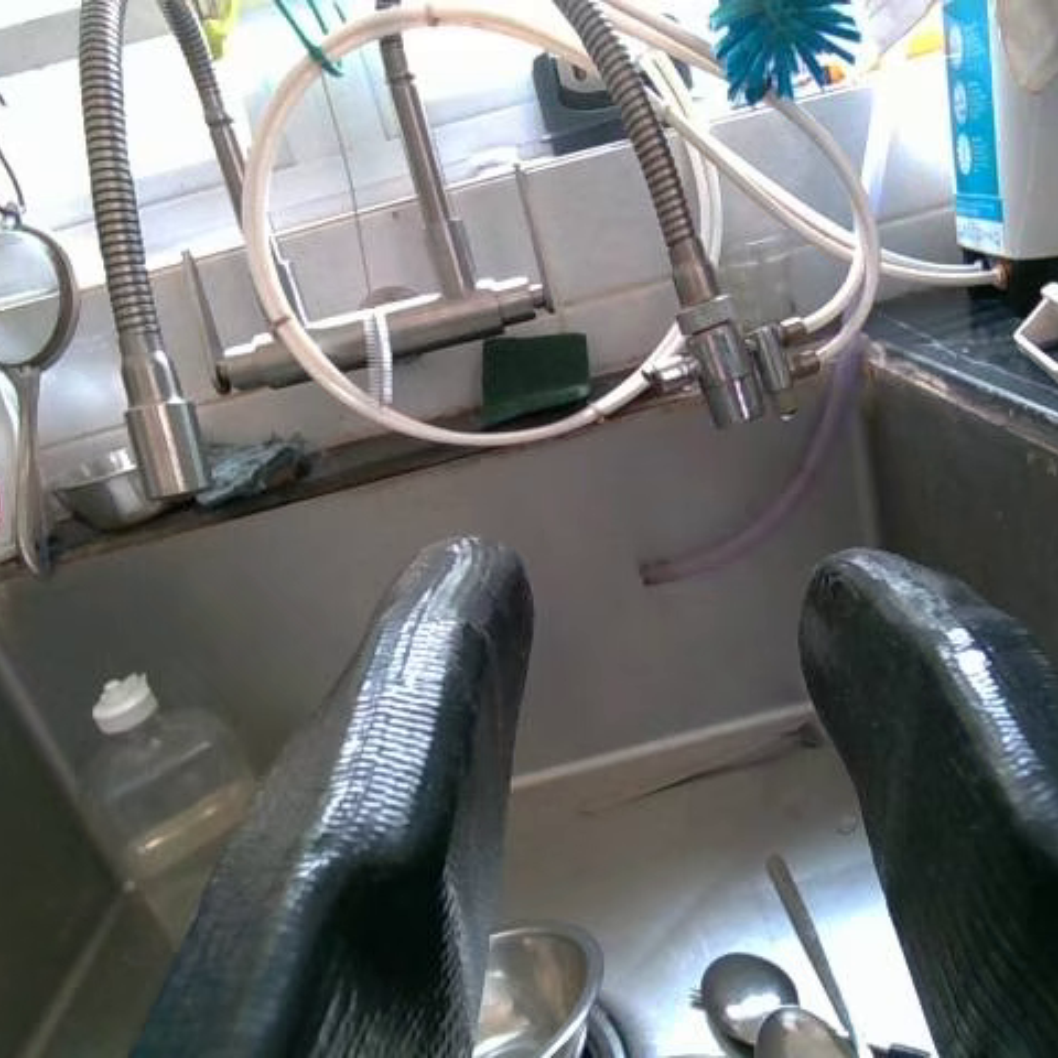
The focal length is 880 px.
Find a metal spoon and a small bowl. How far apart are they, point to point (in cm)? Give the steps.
Metal spoon: at (743, 986), depth: about 38.4 cm
Small bowl: at (102, 494), depth: about 47.3 cm
Difference in the image plane: about 40.1 cm
Depth difference = 47.3 - 38.4 = 8.9 cm
Total distance = sqrt(difference in the image plane^2 + depth difference^2) = sqrt(40.1^2 + 8.9^2) = 41.1 cm
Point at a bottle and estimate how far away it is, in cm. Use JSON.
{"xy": [170, 783], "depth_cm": 44.2}
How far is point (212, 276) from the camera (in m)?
0.483
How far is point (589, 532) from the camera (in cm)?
49.2
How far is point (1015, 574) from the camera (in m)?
0.339
